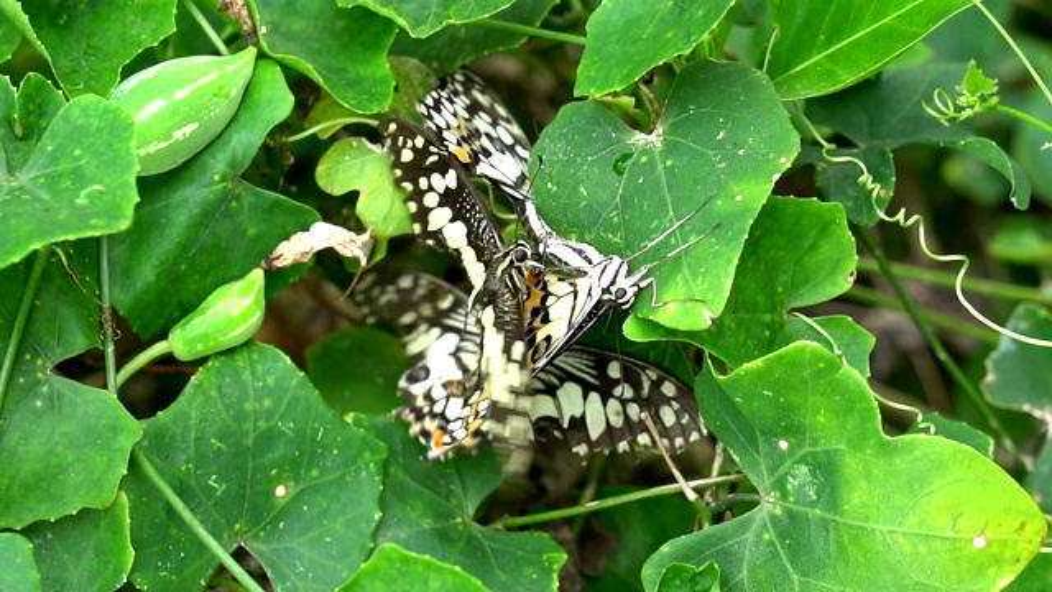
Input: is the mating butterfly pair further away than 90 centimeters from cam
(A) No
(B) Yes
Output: A
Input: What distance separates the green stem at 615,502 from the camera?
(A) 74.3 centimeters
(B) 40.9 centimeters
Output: B
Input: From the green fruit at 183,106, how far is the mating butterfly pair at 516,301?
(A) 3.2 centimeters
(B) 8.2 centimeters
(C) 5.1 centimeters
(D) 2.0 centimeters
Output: B
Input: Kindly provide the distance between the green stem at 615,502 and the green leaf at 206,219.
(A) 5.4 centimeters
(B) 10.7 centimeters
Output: B
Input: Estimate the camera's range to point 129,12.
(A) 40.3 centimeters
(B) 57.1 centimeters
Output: A
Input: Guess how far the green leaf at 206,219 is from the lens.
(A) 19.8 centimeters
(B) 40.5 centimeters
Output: B
